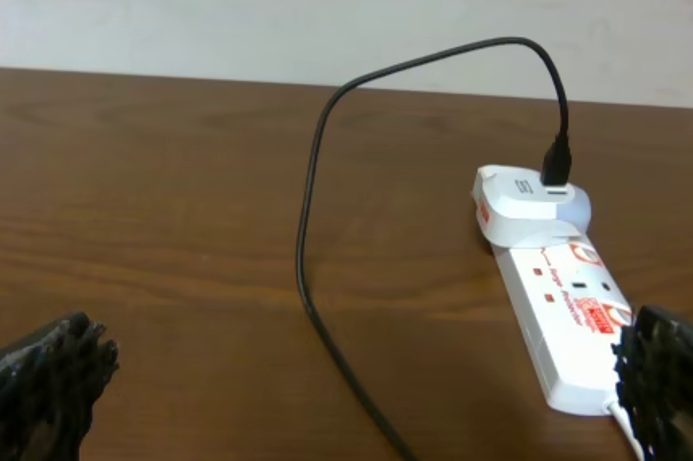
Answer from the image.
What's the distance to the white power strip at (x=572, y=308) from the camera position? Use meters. 0.299
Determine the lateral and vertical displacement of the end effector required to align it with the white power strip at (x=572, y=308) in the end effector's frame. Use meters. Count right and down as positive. 0.124, 0.126
